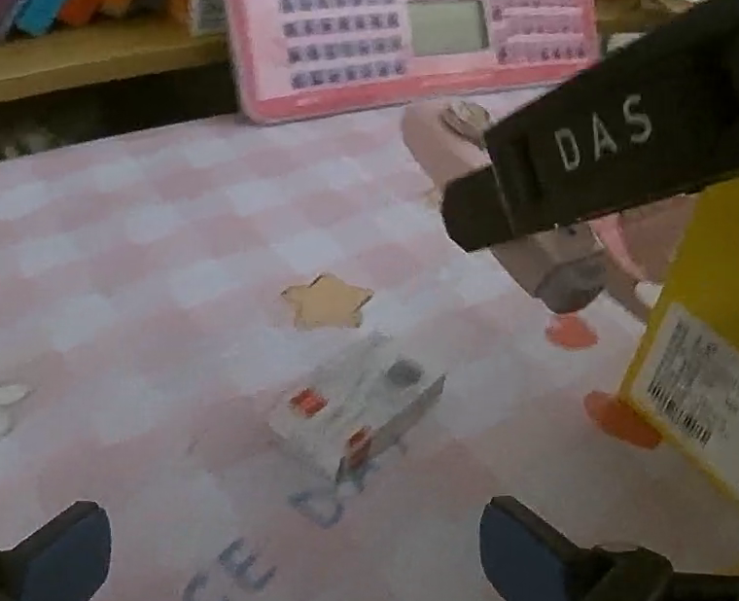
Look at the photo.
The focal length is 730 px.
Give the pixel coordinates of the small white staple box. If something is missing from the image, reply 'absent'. [361, 409]
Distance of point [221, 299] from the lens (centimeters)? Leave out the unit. 28.5
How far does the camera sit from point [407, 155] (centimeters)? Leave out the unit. 40.6
